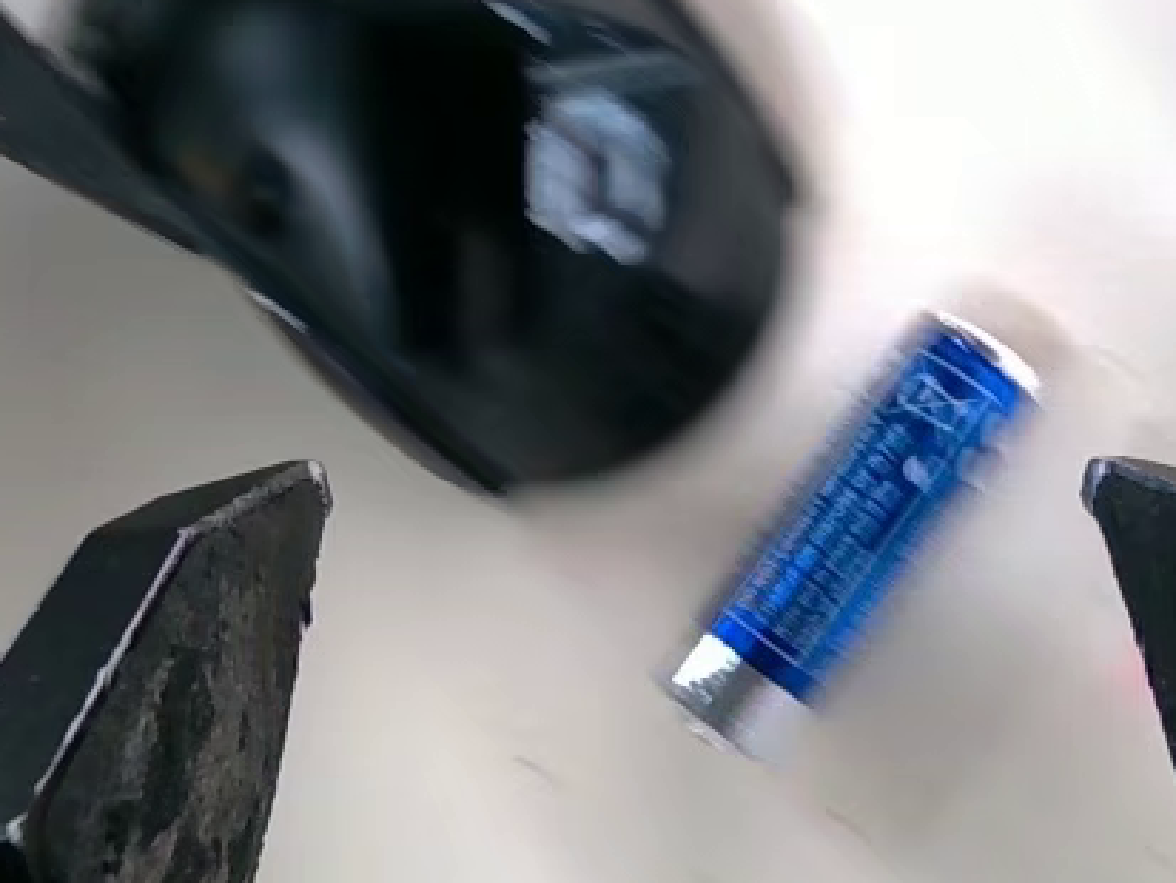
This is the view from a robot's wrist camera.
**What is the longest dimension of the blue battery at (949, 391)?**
5.3 cm

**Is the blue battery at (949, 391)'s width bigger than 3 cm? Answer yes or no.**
no

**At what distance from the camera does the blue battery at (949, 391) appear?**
12.1 cm

